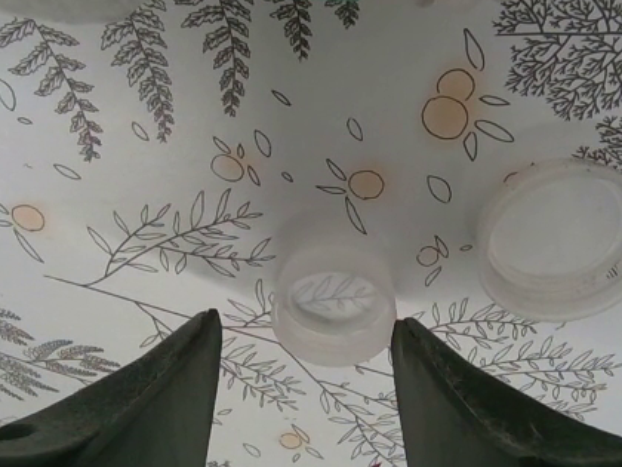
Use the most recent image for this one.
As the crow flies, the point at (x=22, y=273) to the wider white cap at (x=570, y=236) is 14.6cm.
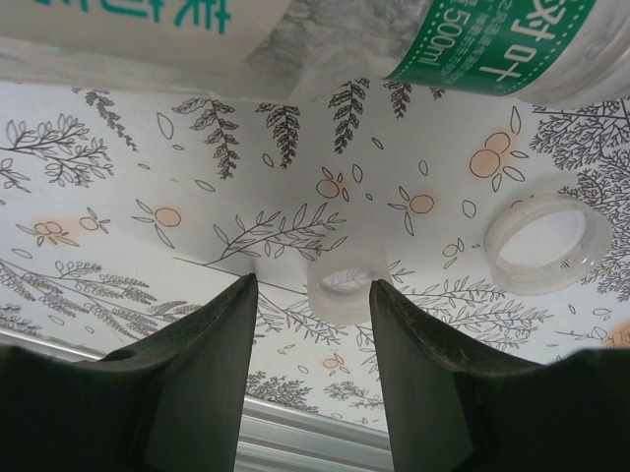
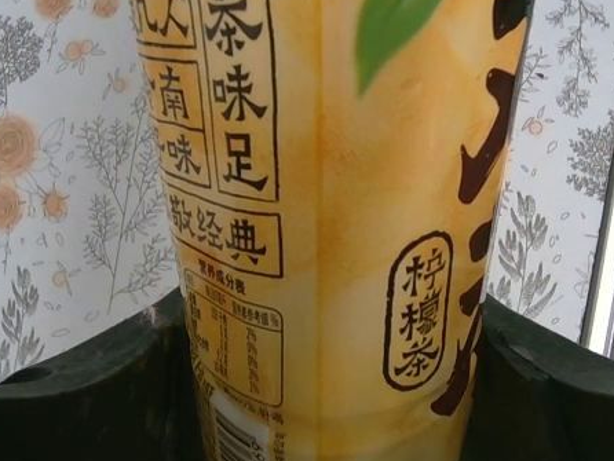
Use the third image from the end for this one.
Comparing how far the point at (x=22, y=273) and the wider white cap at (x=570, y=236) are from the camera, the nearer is the wider white cap at (x=570, y=236).
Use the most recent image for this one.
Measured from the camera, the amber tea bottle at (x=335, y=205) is 6.3cm away.
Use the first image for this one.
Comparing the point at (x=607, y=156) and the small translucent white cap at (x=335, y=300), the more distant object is the small translucent white cap at (x=335, y=300).
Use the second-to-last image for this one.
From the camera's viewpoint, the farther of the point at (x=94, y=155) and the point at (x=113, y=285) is the point at (x=113, y=285).
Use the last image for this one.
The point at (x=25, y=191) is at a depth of 36.6cm.
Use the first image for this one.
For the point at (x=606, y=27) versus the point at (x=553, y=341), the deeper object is the point at (x=553, y=341).
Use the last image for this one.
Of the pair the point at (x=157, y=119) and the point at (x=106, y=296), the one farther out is the point at (x=106, y=296).
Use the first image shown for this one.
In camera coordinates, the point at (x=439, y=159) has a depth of 13.9cm.
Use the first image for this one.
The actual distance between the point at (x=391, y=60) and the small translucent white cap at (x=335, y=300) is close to 6.5cm.
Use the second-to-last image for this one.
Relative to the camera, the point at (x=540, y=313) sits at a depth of 17.6cm.
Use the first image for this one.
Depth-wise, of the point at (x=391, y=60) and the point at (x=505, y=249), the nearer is the point at (x=391, y=60).
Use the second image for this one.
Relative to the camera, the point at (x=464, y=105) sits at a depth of 11.6cm.
